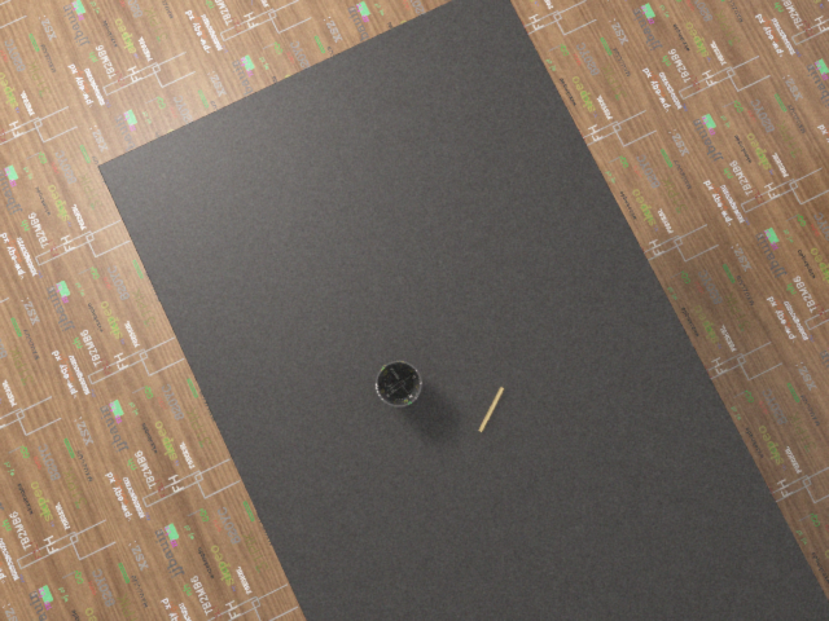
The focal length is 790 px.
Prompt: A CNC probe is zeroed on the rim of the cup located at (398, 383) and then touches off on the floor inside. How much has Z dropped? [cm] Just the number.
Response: 6.7

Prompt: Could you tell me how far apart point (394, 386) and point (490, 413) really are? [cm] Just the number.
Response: 14.6

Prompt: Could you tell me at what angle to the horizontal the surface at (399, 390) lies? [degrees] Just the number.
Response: 2

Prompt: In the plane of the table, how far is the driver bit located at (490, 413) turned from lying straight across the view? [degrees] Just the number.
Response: 62

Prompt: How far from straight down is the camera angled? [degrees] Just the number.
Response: 6

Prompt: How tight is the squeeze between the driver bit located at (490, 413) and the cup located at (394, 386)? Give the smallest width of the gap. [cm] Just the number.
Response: 10.8

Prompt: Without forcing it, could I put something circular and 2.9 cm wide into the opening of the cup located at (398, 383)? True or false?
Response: True.

